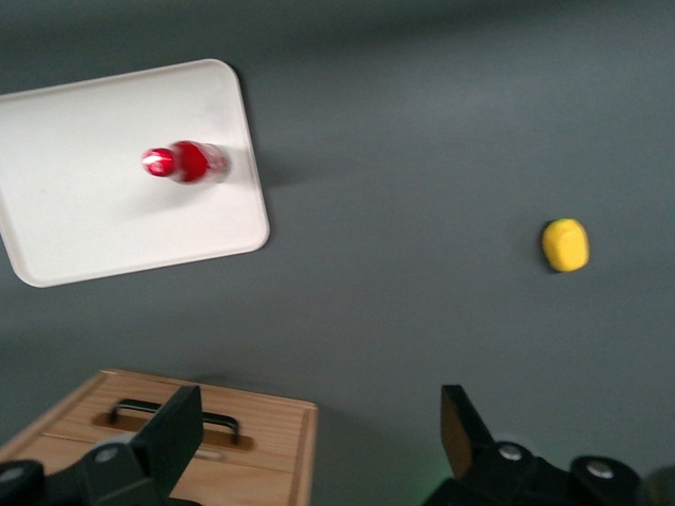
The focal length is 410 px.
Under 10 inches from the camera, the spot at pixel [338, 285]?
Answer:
No.
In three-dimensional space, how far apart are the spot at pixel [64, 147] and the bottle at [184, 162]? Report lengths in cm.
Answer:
Approx. 26.3 centimetres.
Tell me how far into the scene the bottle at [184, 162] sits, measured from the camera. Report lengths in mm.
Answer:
Approx. 426 millimetres.
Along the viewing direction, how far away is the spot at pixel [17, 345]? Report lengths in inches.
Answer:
Approx. 24.3 inches.
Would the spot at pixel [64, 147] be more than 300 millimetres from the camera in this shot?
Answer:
Yes.
